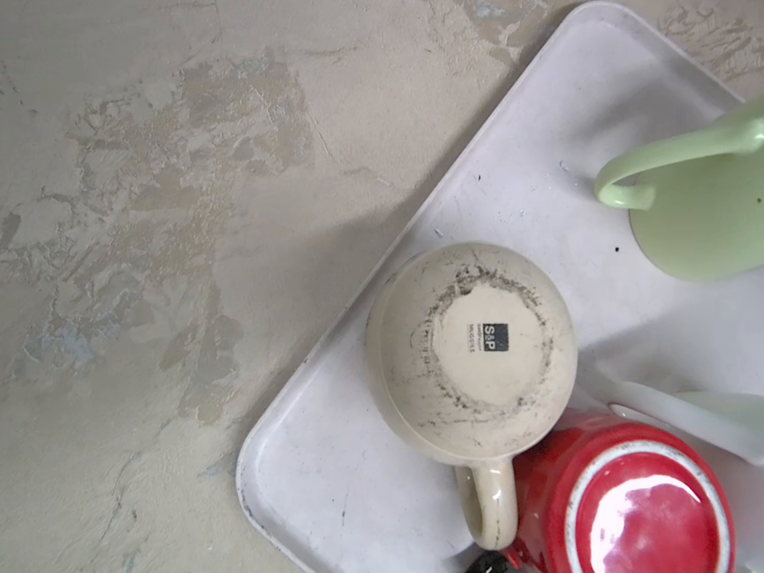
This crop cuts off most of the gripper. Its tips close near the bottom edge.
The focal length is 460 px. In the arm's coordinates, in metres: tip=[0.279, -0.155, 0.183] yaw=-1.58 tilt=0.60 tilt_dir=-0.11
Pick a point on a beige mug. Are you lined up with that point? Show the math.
Beige mug: at (471, 353)
Spot straight below the gripper: (382, 436)
Gap right in the image ≈ 0.034 m
Gap up in the image ≈ 0.042 m
Image right, in the arm's axes = (cos(yaw), sin(yaw)) = (cos(-1.58), sin(-1.58)) = (-0.009, -1.000)
Image up, in the arm's axes = (-sin(yaw), cos(yaw)) = (1.000, -0.009)
Move = gap right · image right + gap up · image up = 0.034 · (-0.009, -1.000) + 0.042 · (1.000, -0.009) = (0.042, -0.034) m
Target = tip + move = (0.279, -0.155) + (0.042, -0.034) = (0.321, -0.189) m
Length of the move = √(0.042² + (-0.034)²) = 0.054 m
Lined up (within 0.02 m)? 0.054 ≥ 0.02, so no
